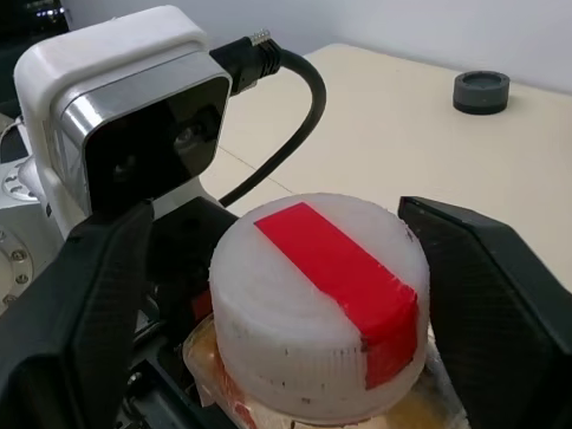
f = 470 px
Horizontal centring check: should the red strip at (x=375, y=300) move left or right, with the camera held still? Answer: left
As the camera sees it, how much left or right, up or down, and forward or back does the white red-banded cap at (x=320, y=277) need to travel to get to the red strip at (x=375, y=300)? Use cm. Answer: 0.9 centimeters to the right, 0.4 centimeters down, 0.2 centimeters back
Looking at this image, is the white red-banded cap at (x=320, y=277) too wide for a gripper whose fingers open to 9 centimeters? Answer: no
